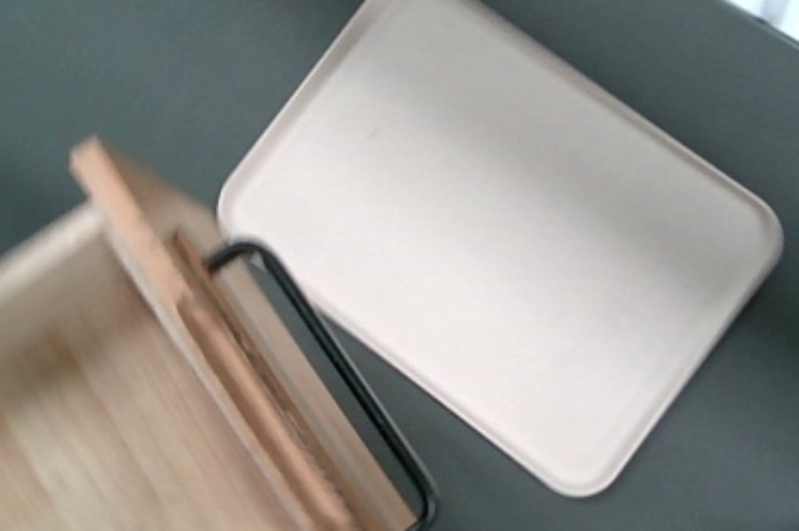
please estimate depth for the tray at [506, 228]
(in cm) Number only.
64.4
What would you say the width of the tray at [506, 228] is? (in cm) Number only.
27.2
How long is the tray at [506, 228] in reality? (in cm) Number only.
38.3
